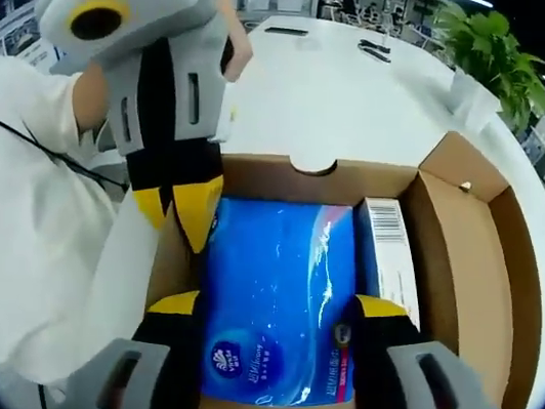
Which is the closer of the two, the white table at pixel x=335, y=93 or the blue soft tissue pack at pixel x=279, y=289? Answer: blue soft tissue pack
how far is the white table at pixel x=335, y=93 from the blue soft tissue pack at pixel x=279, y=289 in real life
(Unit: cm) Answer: 36.3
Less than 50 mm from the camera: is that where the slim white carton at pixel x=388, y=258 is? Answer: no
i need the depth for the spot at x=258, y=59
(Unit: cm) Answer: 43.0
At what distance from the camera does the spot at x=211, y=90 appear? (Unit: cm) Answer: 8.7
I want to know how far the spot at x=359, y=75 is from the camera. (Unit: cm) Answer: 41.7
